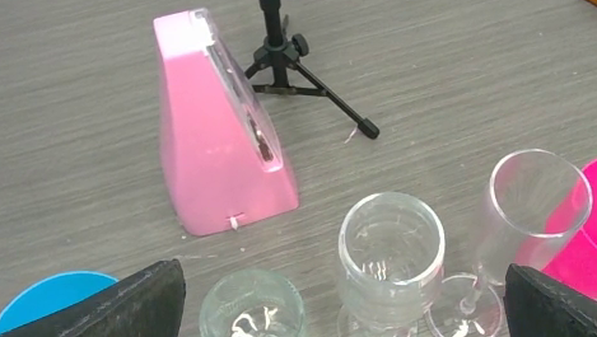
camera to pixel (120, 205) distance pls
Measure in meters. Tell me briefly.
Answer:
Around 0.532 metres.
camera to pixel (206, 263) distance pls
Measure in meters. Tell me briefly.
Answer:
Around 0.494 metres.
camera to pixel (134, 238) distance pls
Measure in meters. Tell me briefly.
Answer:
Around 0.513 metres.
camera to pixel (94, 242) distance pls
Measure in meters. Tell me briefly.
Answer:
Around 0.514 metres.
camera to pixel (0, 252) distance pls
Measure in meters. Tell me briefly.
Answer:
Around 0.517 metres.
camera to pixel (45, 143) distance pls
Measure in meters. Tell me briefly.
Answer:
Around 0.577 metres.
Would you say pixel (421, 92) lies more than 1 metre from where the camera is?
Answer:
no
